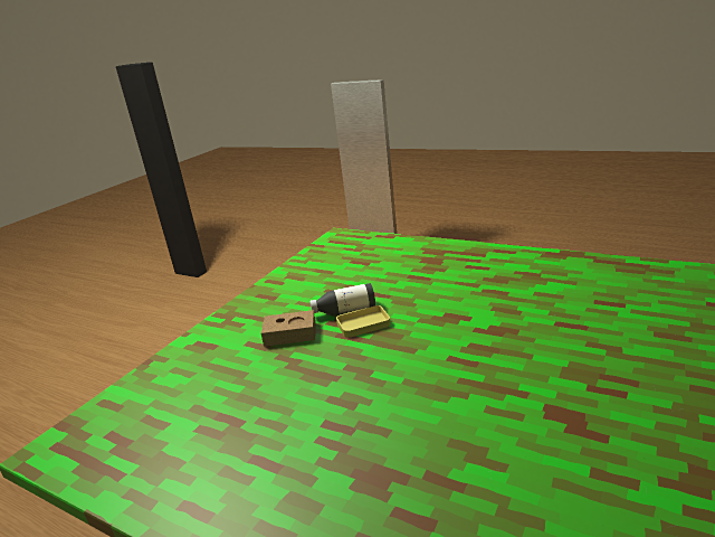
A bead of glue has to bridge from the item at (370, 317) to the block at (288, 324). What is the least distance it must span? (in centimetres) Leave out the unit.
5

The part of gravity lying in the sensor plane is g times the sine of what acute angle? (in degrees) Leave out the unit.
65

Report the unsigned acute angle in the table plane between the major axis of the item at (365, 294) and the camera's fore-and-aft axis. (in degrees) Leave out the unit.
81

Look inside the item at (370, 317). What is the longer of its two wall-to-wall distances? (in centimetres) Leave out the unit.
10

